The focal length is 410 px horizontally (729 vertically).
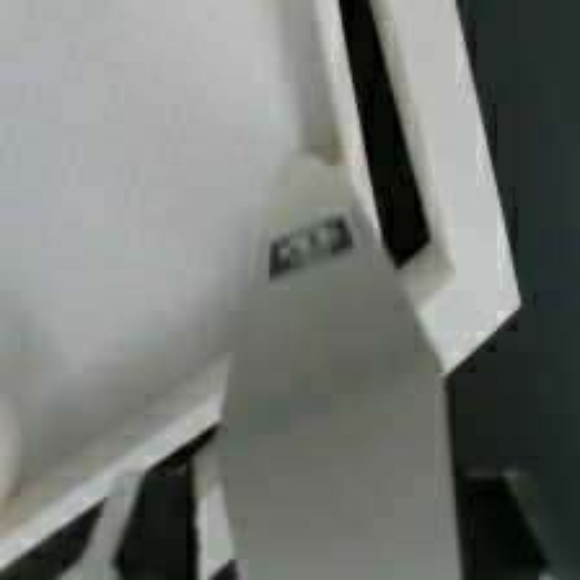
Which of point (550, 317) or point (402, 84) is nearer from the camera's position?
point (402, 84)

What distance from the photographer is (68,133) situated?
6.74 inches

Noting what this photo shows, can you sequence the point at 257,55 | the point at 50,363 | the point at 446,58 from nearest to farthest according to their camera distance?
the point at 446,58, the point at 257,55, the point at 50,363

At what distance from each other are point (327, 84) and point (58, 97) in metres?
0.111

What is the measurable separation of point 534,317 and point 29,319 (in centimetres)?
23.1

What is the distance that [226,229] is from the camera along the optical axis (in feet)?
0.590

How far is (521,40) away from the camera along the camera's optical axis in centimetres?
17.0

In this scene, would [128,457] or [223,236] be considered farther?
[223,236]

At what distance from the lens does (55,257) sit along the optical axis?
0.180m

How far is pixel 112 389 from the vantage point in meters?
0.191

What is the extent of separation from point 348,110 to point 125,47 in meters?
0.091

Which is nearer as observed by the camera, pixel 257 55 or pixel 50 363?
pixel 257 55

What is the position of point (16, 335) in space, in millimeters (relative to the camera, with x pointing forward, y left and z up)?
(186, 126, -13)

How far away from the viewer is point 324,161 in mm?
175

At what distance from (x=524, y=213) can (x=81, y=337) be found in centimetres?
20.1

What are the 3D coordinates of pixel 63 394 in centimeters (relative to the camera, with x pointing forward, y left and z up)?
(19.1, 10.7, -2.9)

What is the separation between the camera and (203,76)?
169 millimetres

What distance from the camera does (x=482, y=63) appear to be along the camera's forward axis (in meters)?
0.171

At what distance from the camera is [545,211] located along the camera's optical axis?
0.182 meters

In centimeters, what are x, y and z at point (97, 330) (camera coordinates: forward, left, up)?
(18.6, 8.9, -1.1)

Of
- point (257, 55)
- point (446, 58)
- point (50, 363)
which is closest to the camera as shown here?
point (446, 58)

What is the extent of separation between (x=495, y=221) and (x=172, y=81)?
0.132 meters

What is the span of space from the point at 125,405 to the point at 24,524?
49 mm
